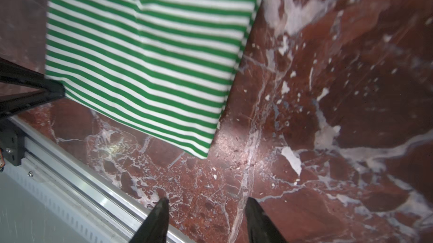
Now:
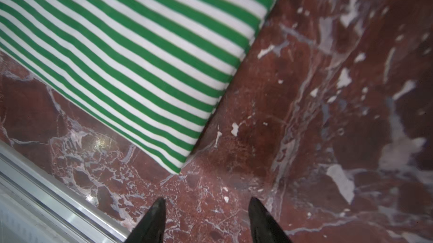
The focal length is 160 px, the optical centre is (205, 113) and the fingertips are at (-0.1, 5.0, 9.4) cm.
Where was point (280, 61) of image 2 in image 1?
[244, 78]
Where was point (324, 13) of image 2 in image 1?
[268, 46]
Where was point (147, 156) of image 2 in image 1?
[157, 147]
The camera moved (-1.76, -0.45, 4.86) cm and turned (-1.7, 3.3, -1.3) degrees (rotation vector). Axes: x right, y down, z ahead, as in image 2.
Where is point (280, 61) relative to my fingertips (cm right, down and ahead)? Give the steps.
Match in image 1: (244, 78)
Lens distortion: small
Corrected for the turn = (244, 78) rotated by (1.7, -3.3, 1.3) degrees = (235, 74)
Disparity in x = 235 - 280 = -45 px
Pixels from centre = 235 - 205 = 30 px
Depth = (focal length * move right - pixels from centre * move ahead) / disparity = (160 * (-1.76) - 30 * 4.86) / (-45) = (-281.6 - 145.8) / (-45) = -427.4 / (-45) = 9.5 cm
Right of the camera: about 4.5 cm
Down from the camera: about -2.9 cm
Offset = (right, down, depth) - fingertips = (4.5, -2.9, 9.5) - (-0.1, 5.0, 9.4) = (4.6, -7.9, 0.1) cm
Between the fingers? no
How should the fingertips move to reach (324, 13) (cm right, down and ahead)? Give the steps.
Match in image 1: (268, 46)
Lens distortion: small
Corrected for the turn = (268, 46) rotated by (1.7, -3.3, 1.3) degrees = (260, 43)
Disparity in x = 260 - 324 = -64 px
Pixels from centre = 260 - 205 = 55 px
Depth = (focal length * move right - pixels from centre * move ahead) / disparity = (160 * (-1.76) - 55 * 4.86) / (-64) = (-281.6 - 267.3) / (-64) = -548.9 / (-64) = 8.6 cm
Right of the camera: about 6.4 cm
Down from the camera: about -5.0 cm
Offset = (right, down, depth) - fingertips = (6.4, -5.0, 8.6) - (-0.1, 5.0, 9.4) = (6.5, -10.0, -0.8) cm
Between the fingers? no
